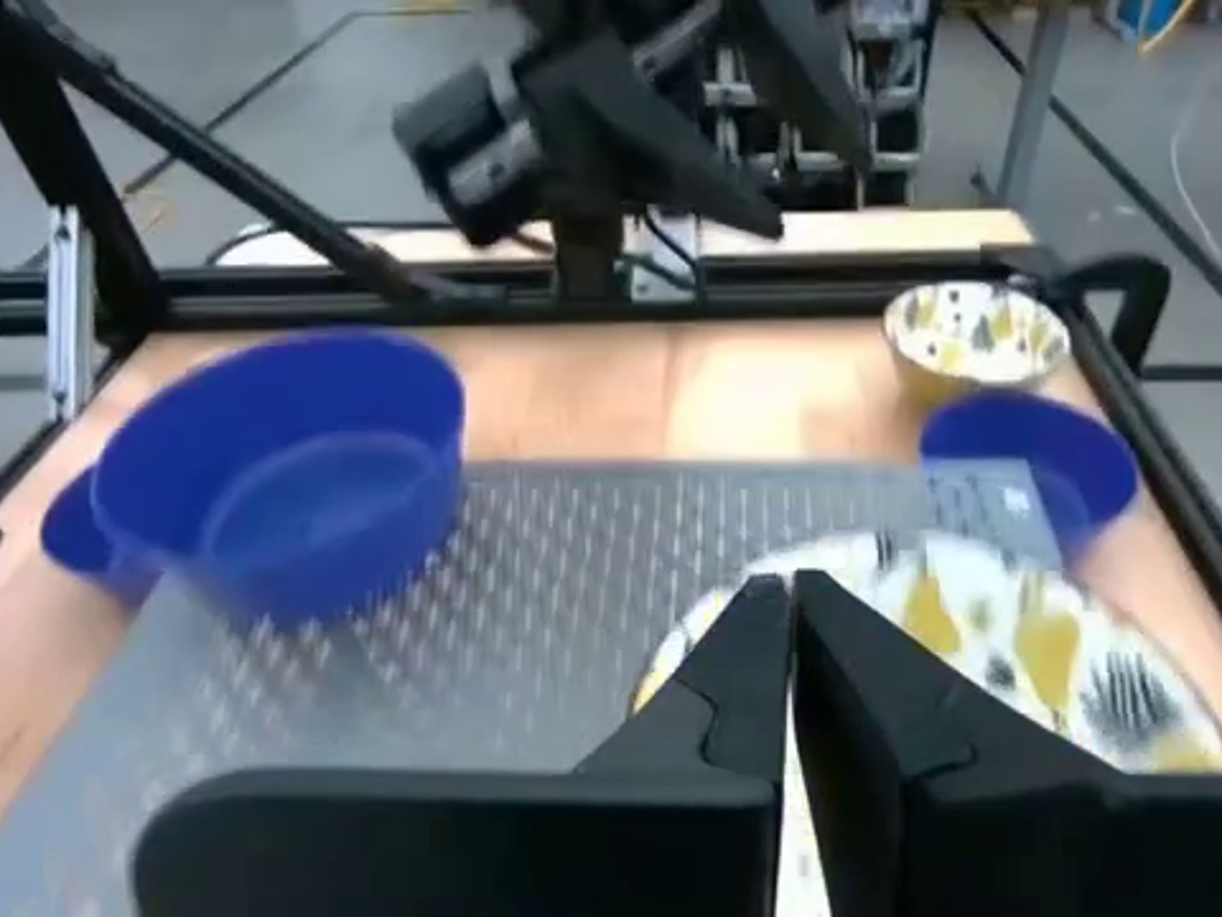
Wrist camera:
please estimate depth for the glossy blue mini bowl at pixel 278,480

32.2 centimetres

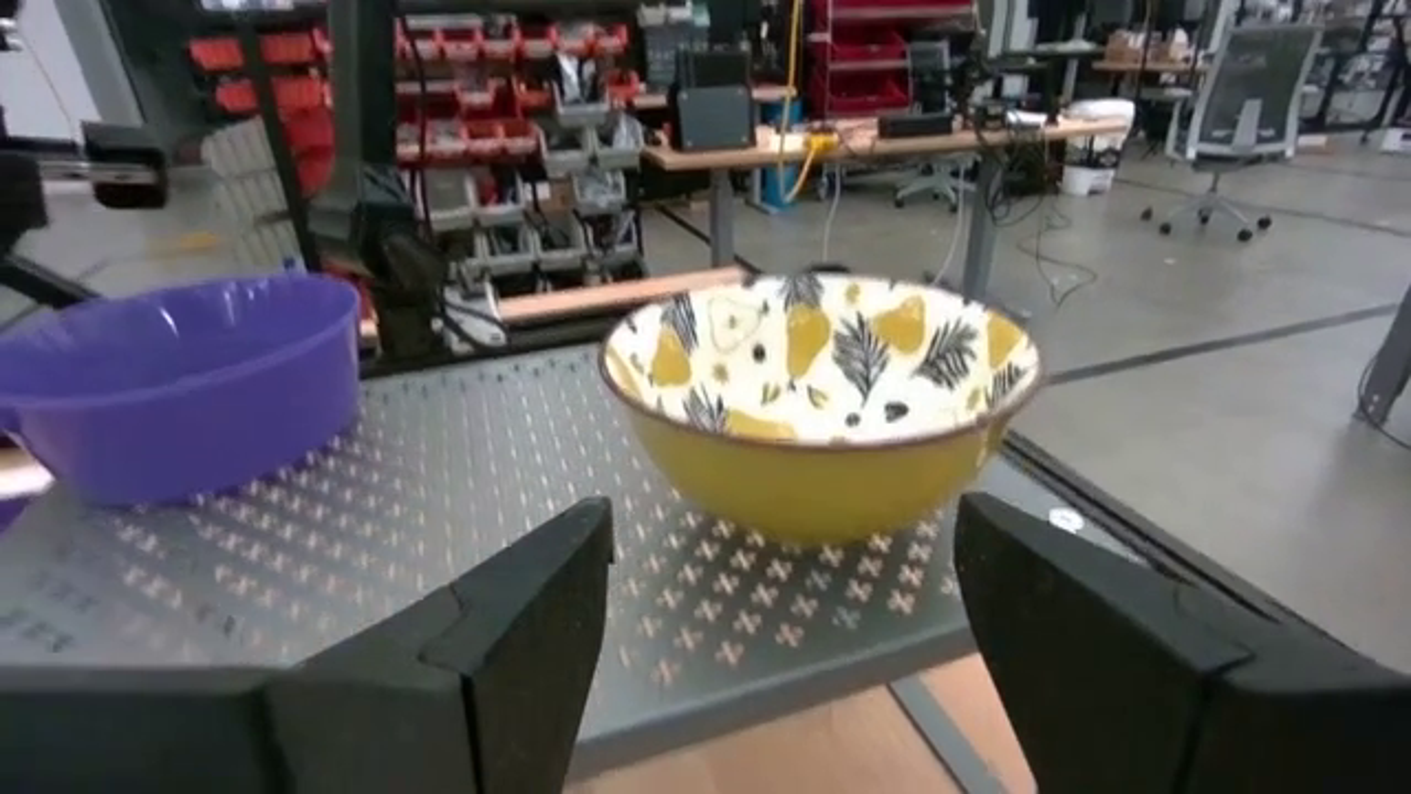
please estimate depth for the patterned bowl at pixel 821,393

25.2 centimetres

